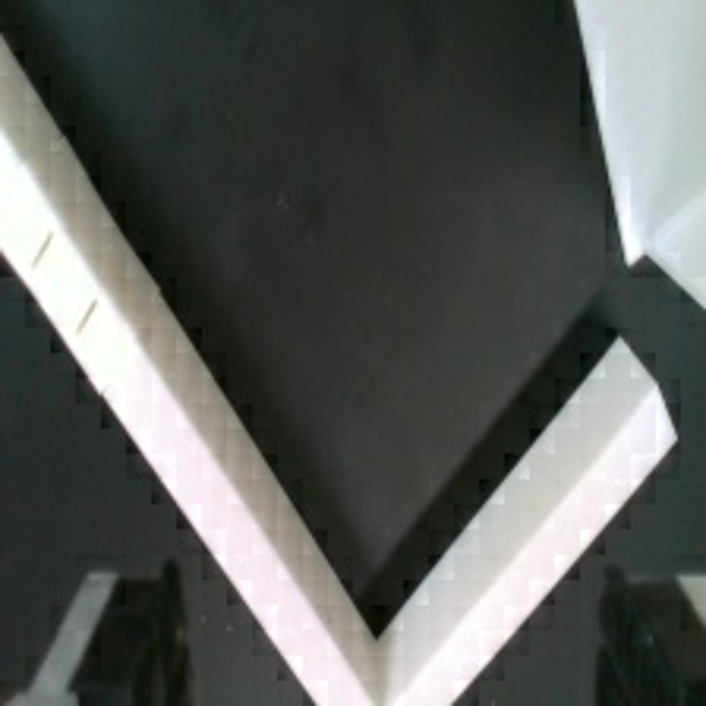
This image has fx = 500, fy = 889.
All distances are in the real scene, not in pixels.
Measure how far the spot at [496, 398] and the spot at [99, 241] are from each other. 7.1 in
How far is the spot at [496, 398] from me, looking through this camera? 9.6 in
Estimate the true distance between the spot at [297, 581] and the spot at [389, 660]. 2.5 in
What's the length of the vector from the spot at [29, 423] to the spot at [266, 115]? 5.4 in
